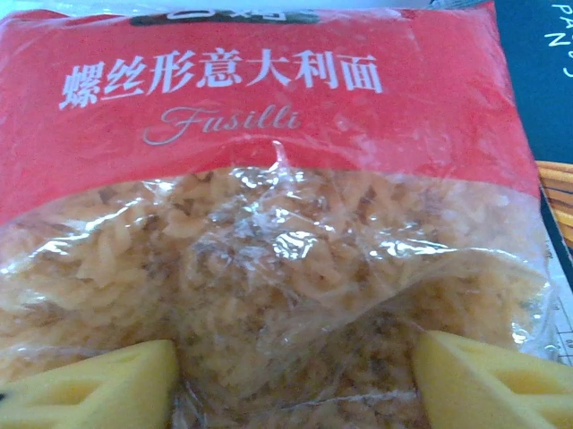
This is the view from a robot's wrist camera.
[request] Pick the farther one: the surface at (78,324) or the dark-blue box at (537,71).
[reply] Farther: the dark-blue box at (537,71)
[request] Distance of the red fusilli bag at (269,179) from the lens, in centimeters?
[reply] Roughly 7.7 centimeters.
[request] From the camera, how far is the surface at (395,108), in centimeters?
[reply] Estimated at 8.7 centimeters.
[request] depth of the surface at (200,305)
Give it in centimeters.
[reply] That's 7.8 centimeters.
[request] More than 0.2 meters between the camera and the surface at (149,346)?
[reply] no
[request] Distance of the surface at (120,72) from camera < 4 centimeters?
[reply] no
